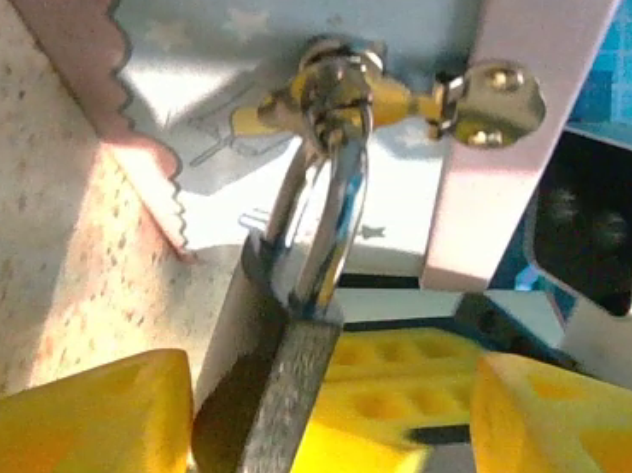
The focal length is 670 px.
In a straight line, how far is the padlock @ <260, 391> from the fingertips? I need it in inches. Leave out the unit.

0.8

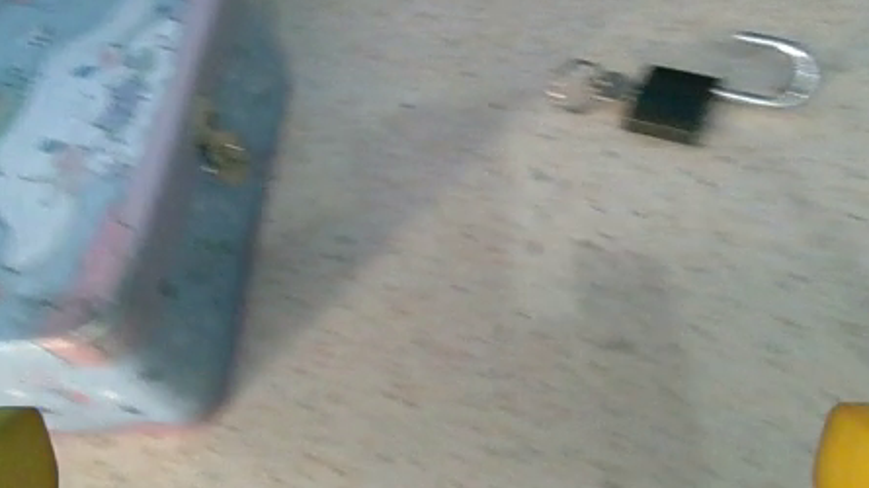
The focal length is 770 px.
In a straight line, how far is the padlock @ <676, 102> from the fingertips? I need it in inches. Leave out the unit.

8.9

